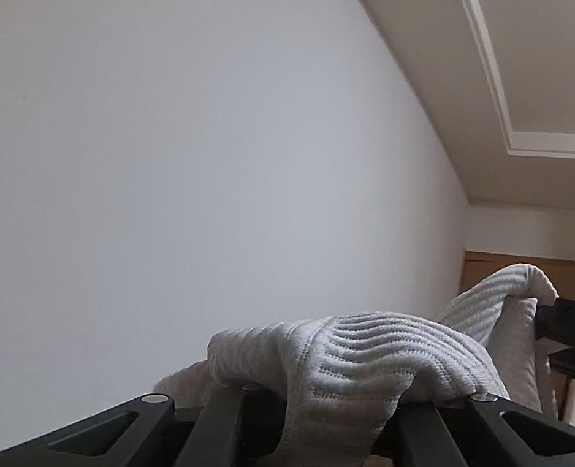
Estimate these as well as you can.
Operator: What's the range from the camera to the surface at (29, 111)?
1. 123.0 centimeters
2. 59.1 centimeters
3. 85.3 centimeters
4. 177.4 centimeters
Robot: 2
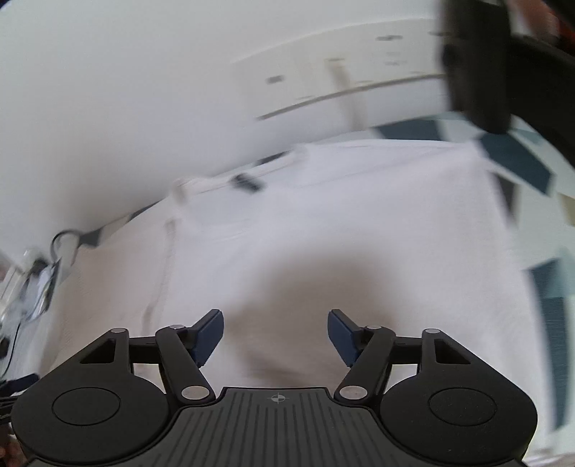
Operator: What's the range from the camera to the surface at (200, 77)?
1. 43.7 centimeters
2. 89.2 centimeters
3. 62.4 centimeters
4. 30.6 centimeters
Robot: 4
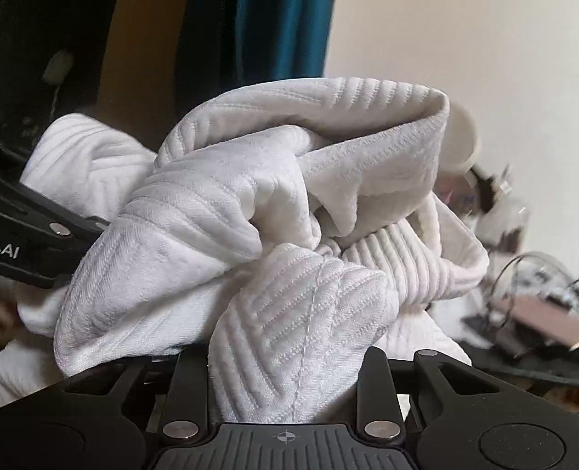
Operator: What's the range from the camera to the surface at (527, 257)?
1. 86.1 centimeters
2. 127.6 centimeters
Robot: 1
